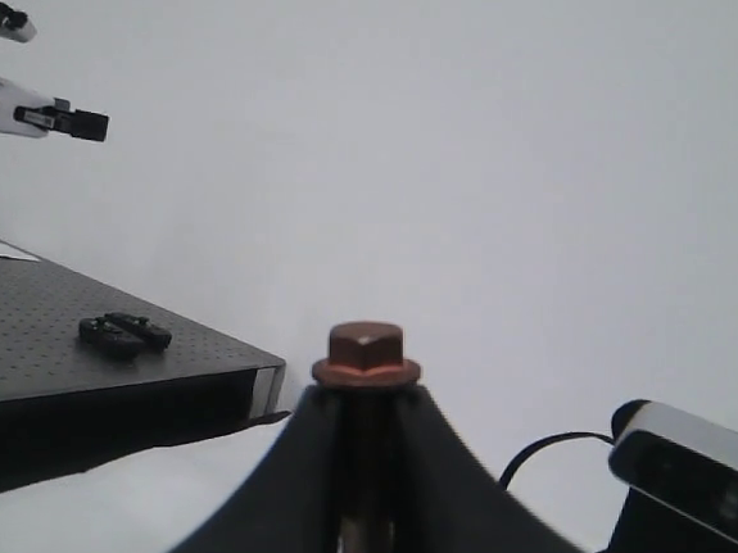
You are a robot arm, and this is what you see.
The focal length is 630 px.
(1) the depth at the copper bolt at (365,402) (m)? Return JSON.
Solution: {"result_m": 0.108}
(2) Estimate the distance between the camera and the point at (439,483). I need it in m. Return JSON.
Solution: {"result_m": 0.083}
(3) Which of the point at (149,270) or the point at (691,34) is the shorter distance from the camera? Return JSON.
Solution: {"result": "point at (691,34)"}
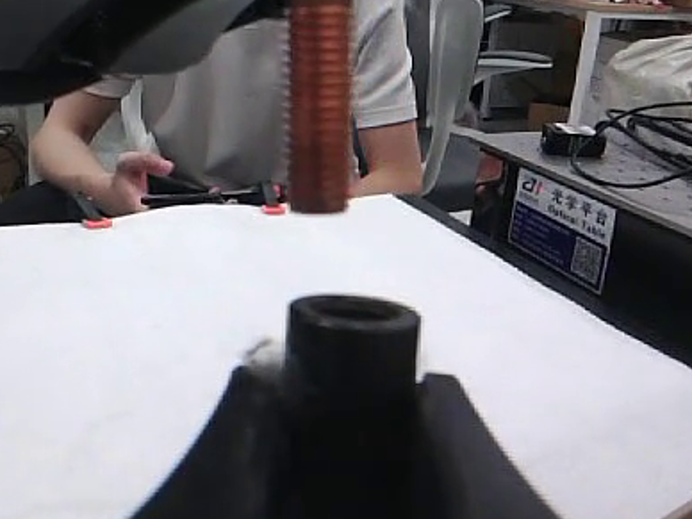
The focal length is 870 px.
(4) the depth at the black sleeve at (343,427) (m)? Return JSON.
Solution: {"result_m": 0.109}
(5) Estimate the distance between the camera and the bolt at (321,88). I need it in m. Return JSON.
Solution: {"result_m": 0.107}
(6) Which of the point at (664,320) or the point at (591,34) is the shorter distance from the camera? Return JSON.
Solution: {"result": "point at (664,320)"}
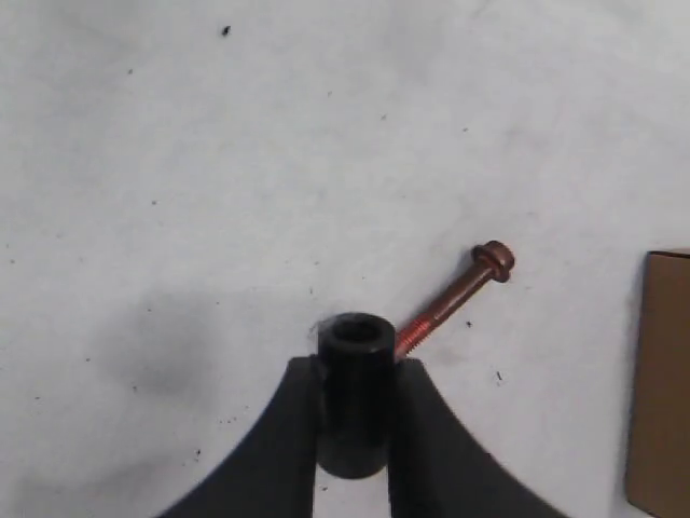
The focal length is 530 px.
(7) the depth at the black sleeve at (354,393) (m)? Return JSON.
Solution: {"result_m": 0.105}
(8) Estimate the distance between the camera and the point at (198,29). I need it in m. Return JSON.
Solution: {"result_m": 0.181}
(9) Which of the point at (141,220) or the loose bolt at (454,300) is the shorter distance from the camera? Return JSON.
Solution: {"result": "point at (141,220)"}
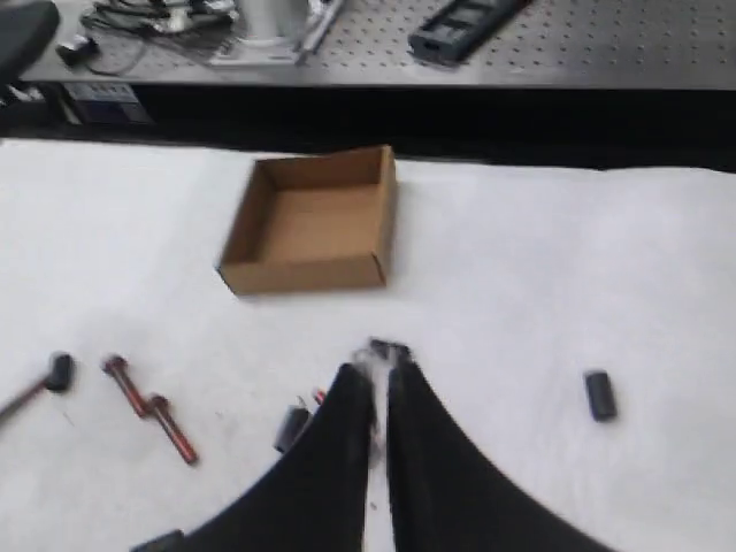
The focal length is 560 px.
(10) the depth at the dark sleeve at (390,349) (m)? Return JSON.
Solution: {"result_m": 0.463}
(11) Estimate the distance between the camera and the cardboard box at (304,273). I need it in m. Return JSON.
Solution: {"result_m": 0.497}
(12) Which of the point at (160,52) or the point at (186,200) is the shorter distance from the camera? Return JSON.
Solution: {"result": "point at (186,200)"}
